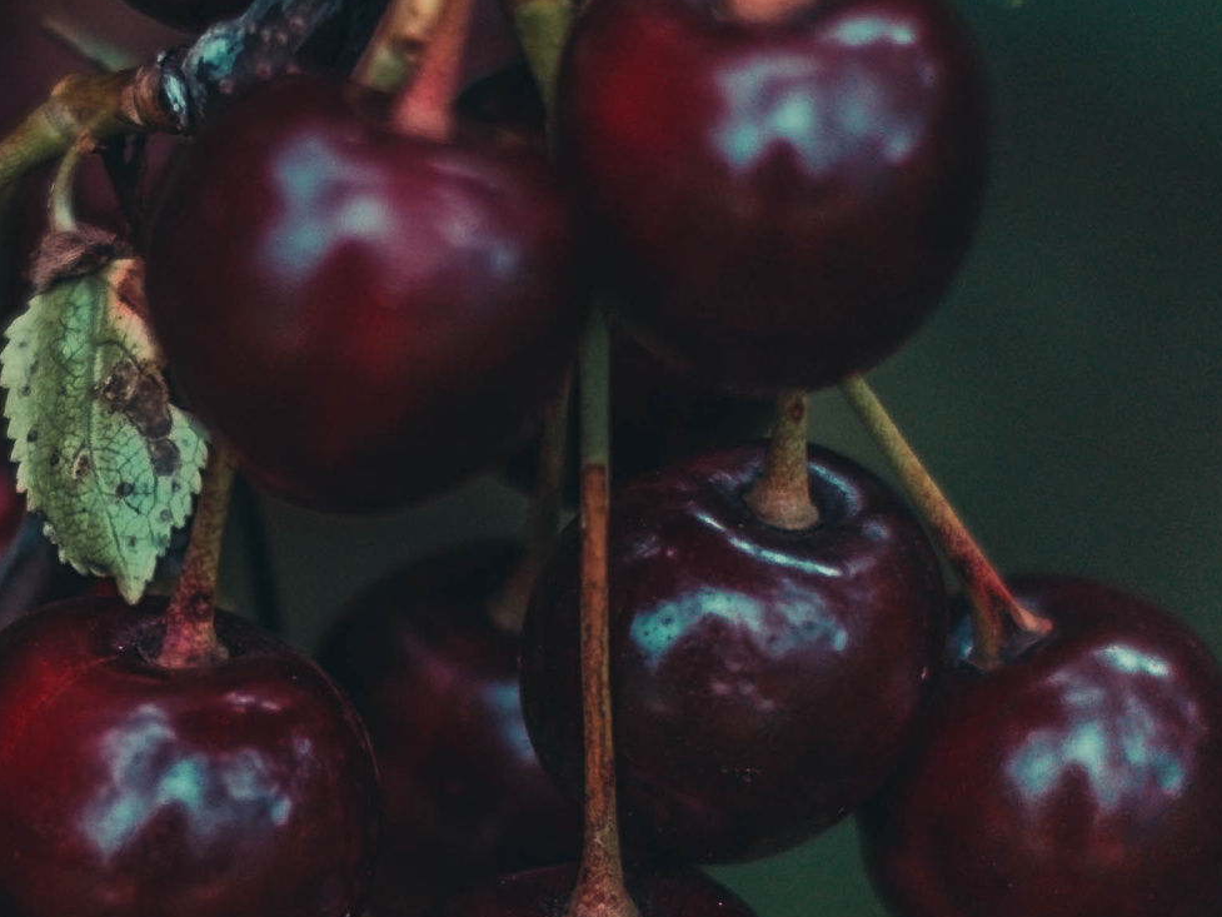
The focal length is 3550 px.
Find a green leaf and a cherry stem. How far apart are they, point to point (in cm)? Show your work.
Green leaf: pixel (100, 425), depth ≈ 17.6 cm
Cherry stem: pixel (597, 659), depth ≈ 16.7 cm
Offset across the image ≈ 2.6 cm
Depth offset = 17.6 - 16.7 = 0.9 cm
Straight-line distance = √(offset across the image² + depth offset²) = √(2.6² + 0.9²) = 2.8 cm
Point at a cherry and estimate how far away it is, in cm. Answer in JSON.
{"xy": [776, 159], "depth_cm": 14.5}
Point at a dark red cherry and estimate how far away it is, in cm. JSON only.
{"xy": [148, 830], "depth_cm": 16.4}
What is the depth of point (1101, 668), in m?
0.182
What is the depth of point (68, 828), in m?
0.165
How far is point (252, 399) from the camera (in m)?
0.148
